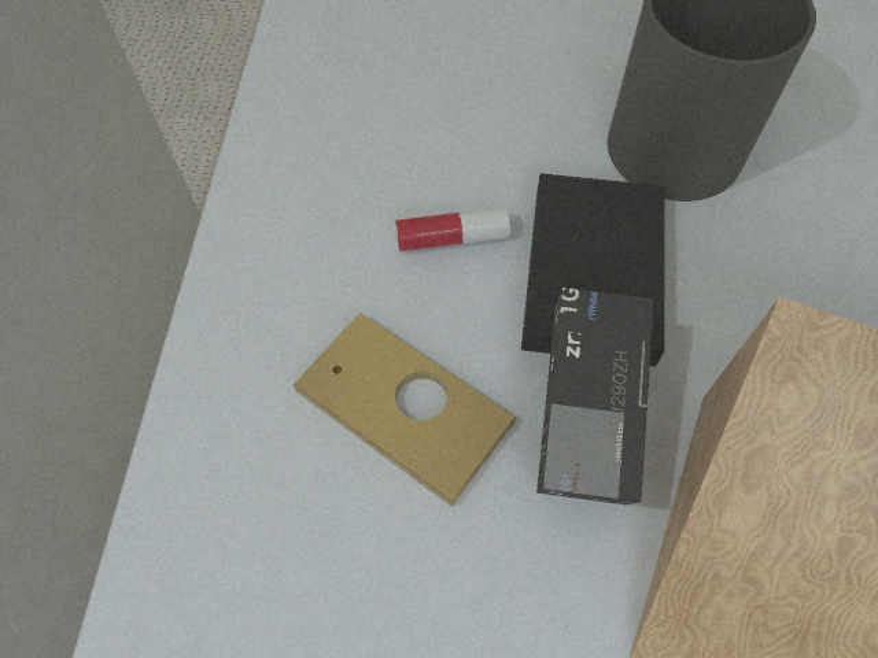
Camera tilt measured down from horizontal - 61 degrees
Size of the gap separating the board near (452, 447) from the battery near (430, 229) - 1.8 inches
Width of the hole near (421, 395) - 1.1 inches
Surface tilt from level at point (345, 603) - 0 degrees
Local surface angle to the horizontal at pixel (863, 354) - 36 degrees
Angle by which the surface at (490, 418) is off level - 0 degrees
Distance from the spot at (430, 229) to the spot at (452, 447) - 5.0 inches
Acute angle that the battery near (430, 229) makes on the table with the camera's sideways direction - 8 degrees
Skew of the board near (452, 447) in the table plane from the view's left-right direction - 37 degrees
